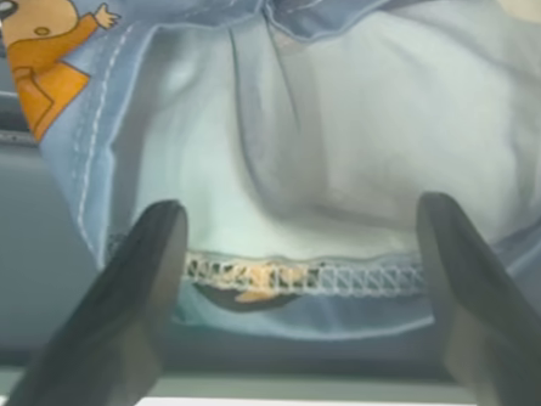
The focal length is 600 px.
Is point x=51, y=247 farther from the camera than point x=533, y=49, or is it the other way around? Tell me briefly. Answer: Point x=51, y=247, I'd say.
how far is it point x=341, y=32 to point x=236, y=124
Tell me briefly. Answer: I'd say 31 mm.
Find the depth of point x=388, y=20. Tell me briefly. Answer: 121 mm.
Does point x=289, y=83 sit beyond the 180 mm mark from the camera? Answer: nope
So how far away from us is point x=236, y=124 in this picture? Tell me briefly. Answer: 123 mm, roughly.
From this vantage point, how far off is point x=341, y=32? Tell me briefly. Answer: The camera is 125 mm from point x=341, y=32.
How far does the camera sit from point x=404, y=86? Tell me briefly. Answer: That's 119 mm.
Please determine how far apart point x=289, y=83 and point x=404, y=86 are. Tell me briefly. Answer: That's roughly 24 mm.
